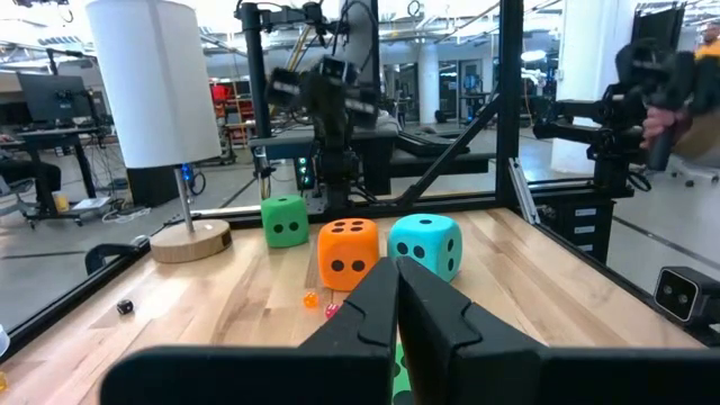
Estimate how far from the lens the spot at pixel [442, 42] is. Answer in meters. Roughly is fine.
The camera is separated from the spot at pixel [442, 42] by 4.49 m.
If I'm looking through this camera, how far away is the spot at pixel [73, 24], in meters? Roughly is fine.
Seen from the camera, the spot at pixel [73, 24] lies at a depth of 4.57 m.
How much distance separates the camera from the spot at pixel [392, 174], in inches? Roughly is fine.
The distance between the lens and the spot at pixel [392, 174] is 44 in.
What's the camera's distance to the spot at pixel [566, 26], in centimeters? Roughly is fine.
The range from the camera to the spot at pixel [566, 26] is 355 cm.
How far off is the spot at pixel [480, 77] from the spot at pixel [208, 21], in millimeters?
The spot at pixel [208, 21] and the spot at pixel [480, 77] are 3441 mm apart.
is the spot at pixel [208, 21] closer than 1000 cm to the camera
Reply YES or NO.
YES.
